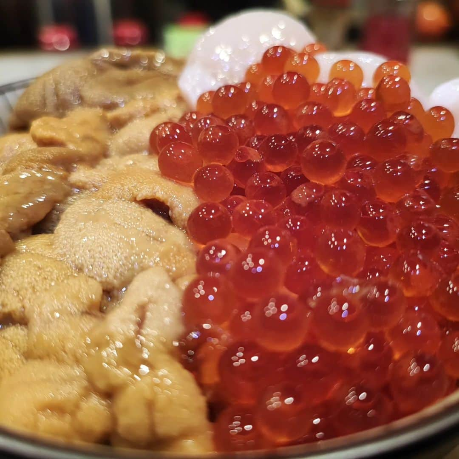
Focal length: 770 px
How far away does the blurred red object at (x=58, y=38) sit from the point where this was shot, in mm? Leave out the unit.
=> 775
